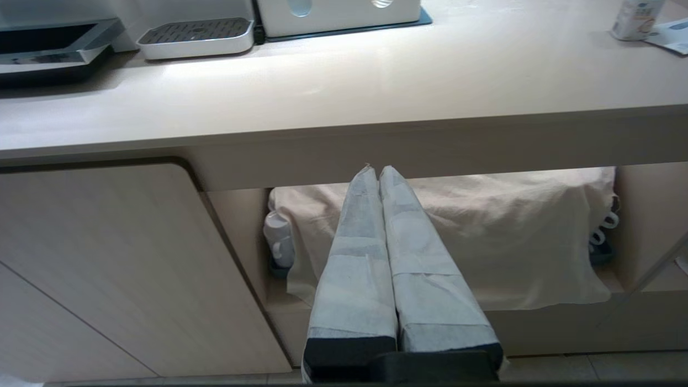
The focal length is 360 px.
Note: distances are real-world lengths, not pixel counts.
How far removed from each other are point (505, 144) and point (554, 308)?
55.3cm

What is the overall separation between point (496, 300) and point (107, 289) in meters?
0.80

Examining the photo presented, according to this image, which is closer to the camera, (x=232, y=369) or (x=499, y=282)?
(x=499, y=282)

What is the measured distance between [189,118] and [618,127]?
0.55 m

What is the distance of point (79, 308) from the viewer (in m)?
0.77

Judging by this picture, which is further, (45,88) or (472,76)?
(45,88)

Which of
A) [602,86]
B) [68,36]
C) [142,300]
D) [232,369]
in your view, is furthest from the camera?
[232,369]

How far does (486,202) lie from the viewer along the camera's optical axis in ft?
2.45

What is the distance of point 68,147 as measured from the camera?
459 mm

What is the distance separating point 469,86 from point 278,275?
0.58 meters

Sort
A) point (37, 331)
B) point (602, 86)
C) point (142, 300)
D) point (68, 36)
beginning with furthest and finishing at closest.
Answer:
point (37, 331)
point (142, 300)
point (68, 36)
point (602, 86)

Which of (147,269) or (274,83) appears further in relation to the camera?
(147,269)

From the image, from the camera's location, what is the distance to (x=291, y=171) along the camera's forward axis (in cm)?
49.4

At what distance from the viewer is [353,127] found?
0.44 metres

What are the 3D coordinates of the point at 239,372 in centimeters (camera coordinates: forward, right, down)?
(104.5, -30.4, 52.3)

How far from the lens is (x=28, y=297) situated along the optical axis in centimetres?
73.7

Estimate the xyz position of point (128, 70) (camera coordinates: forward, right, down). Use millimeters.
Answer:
(600, -356, -204)

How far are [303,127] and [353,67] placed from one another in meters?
0.16

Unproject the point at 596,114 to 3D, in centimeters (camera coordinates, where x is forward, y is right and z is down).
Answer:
(43.2, 30.5, -9.6)

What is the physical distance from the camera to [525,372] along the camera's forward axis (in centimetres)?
102.3

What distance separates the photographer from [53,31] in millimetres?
589

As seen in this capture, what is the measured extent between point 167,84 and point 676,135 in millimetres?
707

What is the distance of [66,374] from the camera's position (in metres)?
1.06
